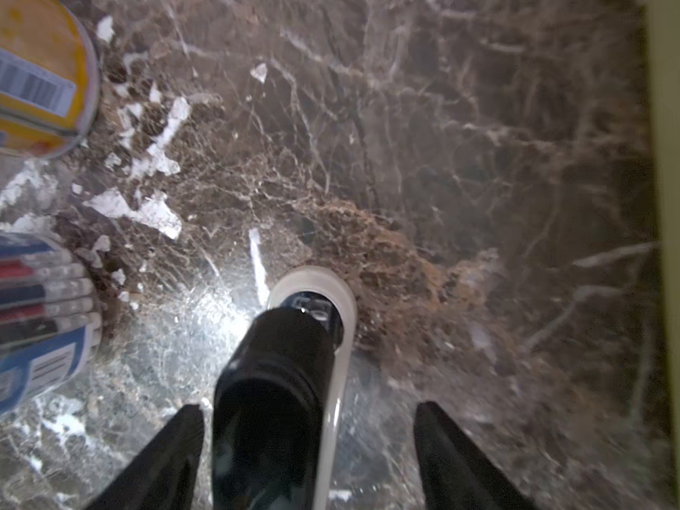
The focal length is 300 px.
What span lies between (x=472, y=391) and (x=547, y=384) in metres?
0.026

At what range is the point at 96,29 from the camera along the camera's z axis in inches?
4.50

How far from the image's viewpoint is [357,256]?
120 mm

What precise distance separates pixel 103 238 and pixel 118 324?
0.128 feet

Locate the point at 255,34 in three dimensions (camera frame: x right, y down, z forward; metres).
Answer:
(-0.033, -0.080, 0.112)

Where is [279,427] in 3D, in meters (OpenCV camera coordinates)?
(-0.014, 0.036, 0.066)

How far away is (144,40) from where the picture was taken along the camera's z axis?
0.114 m

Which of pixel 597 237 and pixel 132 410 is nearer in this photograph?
pixel 597 237

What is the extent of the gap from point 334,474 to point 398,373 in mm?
54

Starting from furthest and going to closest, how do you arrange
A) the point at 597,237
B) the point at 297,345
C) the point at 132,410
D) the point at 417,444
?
the point at 132,410 → the point at 597,237 → the point at 417,444 → the point at 297,345

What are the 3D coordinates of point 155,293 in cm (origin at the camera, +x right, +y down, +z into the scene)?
(-8.6, 1.6, 12.8)

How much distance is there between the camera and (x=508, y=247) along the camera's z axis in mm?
116

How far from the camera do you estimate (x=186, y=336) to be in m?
0.130

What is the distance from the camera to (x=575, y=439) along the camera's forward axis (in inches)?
4.92

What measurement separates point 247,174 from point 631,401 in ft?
0.536

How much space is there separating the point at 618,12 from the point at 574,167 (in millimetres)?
45

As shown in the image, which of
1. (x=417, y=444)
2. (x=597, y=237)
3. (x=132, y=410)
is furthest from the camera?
(x=132, y=410)

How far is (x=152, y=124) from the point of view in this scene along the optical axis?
0.388 feet

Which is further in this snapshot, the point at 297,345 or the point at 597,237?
the point at 597,237

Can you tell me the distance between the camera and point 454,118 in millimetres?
111

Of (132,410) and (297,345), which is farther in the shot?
(132,410)

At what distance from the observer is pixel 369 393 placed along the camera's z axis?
12.8 centimetres

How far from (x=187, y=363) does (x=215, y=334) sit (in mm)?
21
